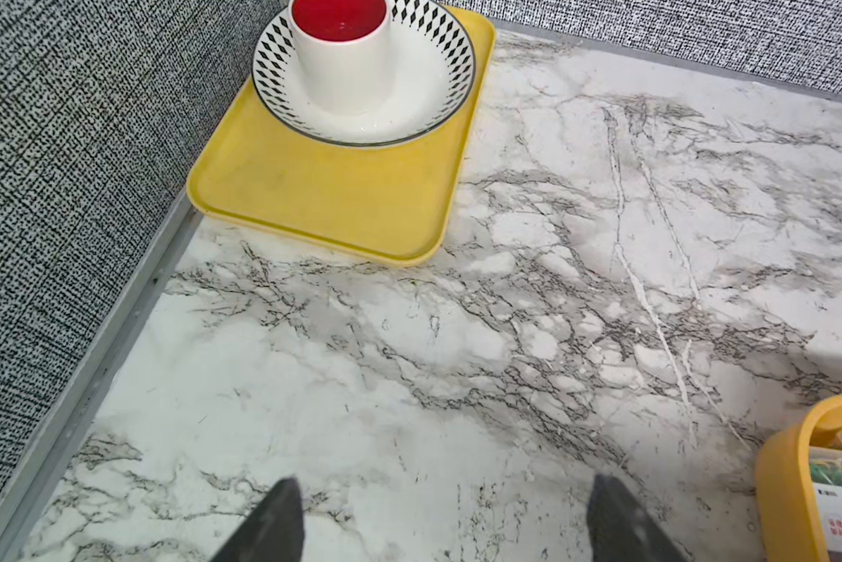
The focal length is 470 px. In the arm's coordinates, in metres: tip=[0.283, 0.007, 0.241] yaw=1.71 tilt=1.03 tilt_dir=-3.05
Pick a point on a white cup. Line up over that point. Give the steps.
White cup: pixel (340, 48)
Where the gripper would land: (407, 530)
Error right in the picture ≈ -0.066 m
Error up in the picture ≈ 0.301 m
Picture right, in the arm's axes = (cos(yaw), sin(yaw)) = (cos(1.71), sin(1.71)) = (-0.139, 0.990)
Picture up, in the arm's axes = (-sin(yaw), cos(yaw)) = (-0.990, -0.139)
Move = error right · picture right + error up · picture up = -0.066 · (-0.139, 0.990) + 0.301 · (-0.990, -0.139) = (-0.289, -0.107) m
New position = tip + move = (0.283, 0.007) + (-0.289, -0.107) = (-0.006, -0.100) m
Distance to move = √((-0.289)² + (-0.107)²) = 0.308 m
Lined up before moving (within 0.02 m)? 0.308 ≥ 0.02, so no
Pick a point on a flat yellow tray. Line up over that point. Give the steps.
Flat yellow tray: pixel (333, 197)
Where the gripper would land: (407, 530)
Error right in the picture ≈ -0.070 m
Error up in the picture ≈ 0.225 m
Picture right, in the arm's axes = (cos(yaw), sin(yaw)) = (cos(1.71), sin(1.71)) = (-0.139, 0.990)
Picture up, in the arm's axes = (-sin(yaw), cos(yaw)) = (-0.990, -0.139)
Move = error right · picture right + error up · picture up = -0.070 · (-0.139, 0.990) + 0.225 · (-0.990, -0.139) = (-0.213, -0.101) m
New position = tip + move = (0.283, 0.007) + (-0.213, -0.101) = (0.070, -0.094) m
Distance to move = √((-0.213)² + (-0.101)²) = 0.236 m
Lined up before moving (within 0.02 m)? 0.236 ≥ 0.02, so no
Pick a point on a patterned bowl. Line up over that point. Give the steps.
Patterned bowl: pixel (430, 92)
Where the gripper would land: (407, 530)
Error right in the picture ≈ 0.008 m
Error up in the picture ≈ 0.334 m
Picture right, in the arm's axes = (cos(yaw), sin(yaw)) = (cos(1.71), sin(1.71)) = (-0.139, 0.990)
Picture up, in the arm's axes = (-sin(yaw), cos(yaw)) = (-0.990, -0.139)
Move = error right · picture right + error up · picture up = 0.008 · (-0.139, 0.990) + 0.334 · (-0.990, -0.139) = (-0.332, -0.039) m
New position = tip + move = (0.283, 0.007) + (-0.332, -0.039) = (-0.049, -0.032) m
Distance to move = √((-0.332)² + (-0.039)²) = 0.334 m
Lined up before moving (within 0.02 m)? 0.334 ≥ 0.02, so no
